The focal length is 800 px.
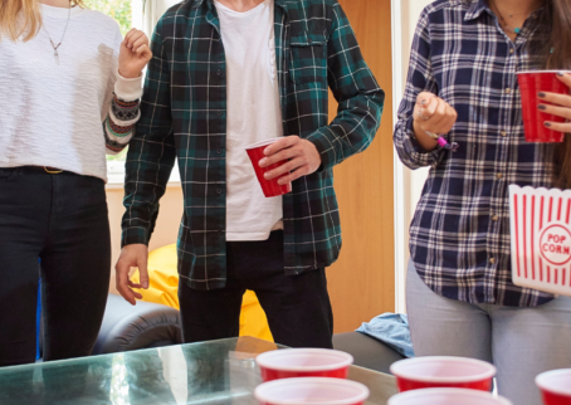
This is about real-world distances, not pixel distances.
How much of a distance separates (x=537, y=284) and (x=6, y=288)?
76 cm

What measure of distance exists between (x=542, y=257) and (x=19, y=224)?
0.74 metres

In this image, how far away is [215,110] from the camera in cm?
112

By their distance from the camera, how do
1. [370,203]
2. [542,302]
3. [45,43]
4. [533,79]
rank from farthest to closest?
[370,203]
[45,43]
[542,302]
[533,79]

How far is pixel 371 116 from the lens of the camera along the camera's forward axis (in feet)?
3.73

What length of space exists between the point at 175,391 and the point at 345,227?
192cm

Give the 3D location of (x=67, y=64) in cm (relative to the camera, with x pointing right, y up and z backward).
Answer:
(-31, 20, -113)

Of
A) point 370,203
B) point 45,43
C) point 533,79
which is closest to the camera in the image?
point 533,79

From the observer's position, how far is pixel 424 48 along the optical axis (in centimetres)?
86

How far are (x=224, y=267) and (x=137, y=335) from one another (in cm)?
94

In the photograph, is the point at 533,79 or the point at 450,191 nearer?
the point at 533,79

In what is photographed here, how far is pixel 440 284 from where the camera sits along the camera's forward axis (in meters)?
0.88

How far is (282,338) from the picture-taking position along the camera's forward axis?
1.16 metres

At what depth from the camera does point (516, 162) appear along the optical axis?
81 centimetres

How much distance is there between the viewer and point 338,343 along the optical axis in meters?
1.69

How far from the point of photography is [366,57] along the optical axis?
111 inches

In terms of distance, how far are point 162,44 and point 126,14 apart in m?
1.71

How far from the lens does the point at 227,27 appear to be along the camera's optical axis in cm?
115

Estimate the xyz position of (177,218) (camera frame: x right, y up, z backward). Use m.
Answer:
(-0.36, -0.05, -2.67)

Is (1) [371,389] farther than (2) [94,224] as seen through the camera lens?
No

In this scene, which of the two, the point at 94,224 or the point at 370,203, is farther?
the point at 370,203

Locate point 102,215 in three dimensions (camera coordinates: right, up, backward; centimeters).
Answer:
(-27, -2, -116)

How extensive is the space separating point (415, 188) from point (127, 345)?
844 mm
